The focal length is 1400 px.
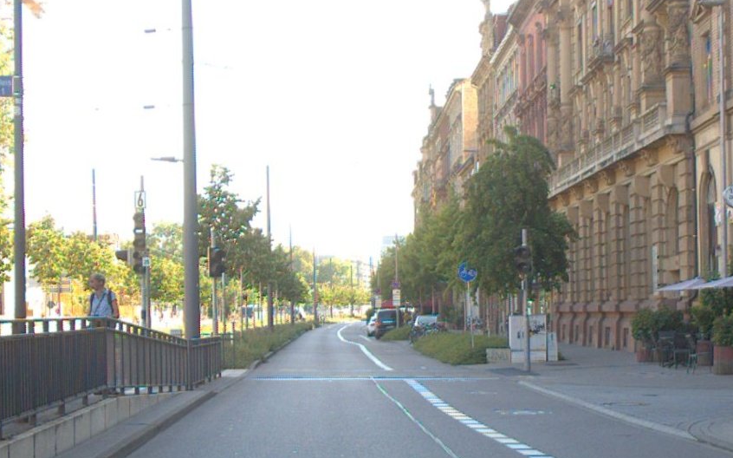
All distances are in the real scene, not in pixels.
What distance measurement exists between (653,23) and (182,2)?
1896 cm

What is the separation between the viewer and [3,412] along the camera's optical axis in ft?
38.5

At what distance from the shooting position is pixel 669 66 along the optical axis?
4026 centimetres

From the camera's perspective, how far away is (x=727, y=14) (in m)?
36.2

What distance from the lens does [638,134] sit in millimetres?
44432

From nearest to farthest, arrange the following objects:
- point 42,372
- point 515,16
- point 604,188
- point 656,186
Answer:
point 42,372 → point 656,186 → point 604,188 → point 515,16

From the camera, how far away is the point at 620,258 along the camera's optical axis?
5015 centimetres

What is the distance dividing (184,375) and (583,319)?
32865mm

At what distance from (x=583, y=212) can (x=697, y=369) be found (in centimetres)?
2380

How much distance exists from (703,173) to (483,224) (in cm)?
1013

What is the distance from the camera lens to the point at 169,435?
55.5ft

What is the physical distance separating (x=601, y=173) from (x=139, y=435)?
1466 inches

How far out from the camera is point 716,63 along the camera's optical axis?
37360mm

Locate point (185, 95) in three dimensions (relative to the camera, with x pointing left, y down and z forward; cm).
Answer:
(385, -270, 3009)

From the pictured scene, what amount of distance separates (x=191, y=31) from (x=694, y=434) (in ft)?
53.3

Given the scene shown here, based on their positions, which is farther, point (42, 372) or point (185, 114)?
point (185, 114)

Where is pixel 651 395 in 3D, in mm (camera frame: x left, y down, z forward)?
(-4918, 2731, 24090)

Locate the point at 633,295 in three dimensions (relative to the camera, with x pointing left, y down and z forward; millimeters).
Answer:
(-9064, 2146, 47428)

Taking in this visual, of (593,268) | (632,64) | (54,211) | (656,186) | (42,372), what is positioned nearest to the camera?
(42,372)

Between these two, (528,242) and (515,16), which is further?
(515,16)

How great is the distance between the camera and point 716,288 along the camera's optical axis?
35146mm

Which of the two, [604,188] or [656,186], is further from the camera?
[604,188]

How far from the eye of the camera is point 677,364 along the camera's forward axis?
113ft
